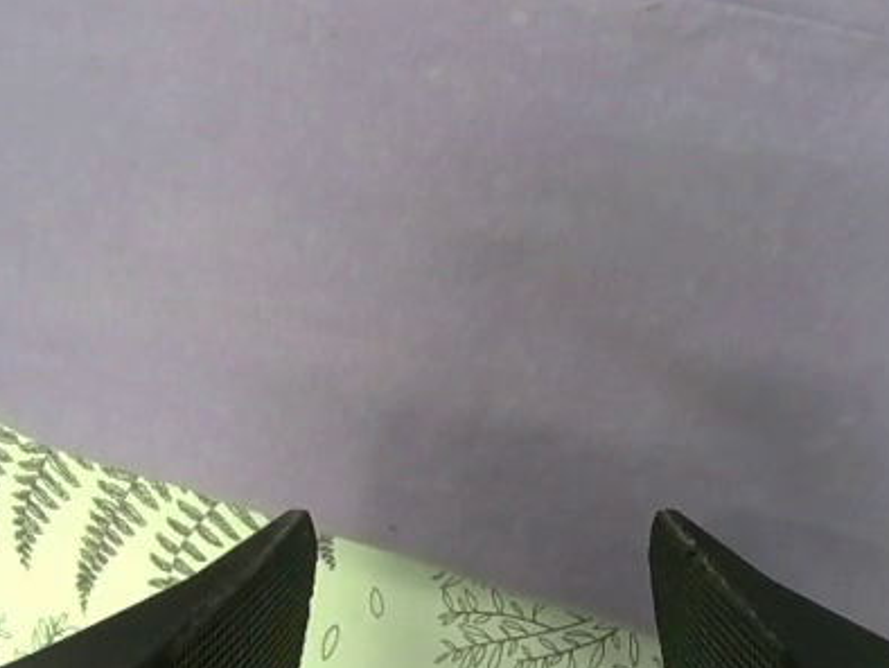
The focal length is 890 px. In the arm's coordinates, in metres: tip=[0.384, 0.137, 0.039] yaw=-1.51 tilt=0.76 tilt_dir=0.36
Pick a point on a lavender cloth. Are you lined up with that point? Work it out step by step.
Lavender cloth: at (483, 215)
Where the gripper would land if it went straight down: (517, 497)
Gap right in the picture ≈ -0.006 m
Gap up in the picture ≈ 0.053 m
Picture right, in the arm's axes = (cos(yaw), sin(yaw)) = (cos(-1.51), sin(-1.51)) = (0.061, -0.998)
Picture up, in the arm's axes = (-sin(yaw), cos(yaw)) = (0.998, 0.061)
Move = gap right × picture right + gap up × picture up = -0.006 × (0.061, -0.998) + 0.053 × (0.998, 0.061) = (0.053, 0.009) m
New position = tip + move = (0.384, 0.137) + (0.053, 0.009) = (0.437, 0.146) m
Length of the move = √(0.053² + 0.009²) = 0.054 m
Lined up (within 0.02 m)? 0.054 ≥ 0.02, so no
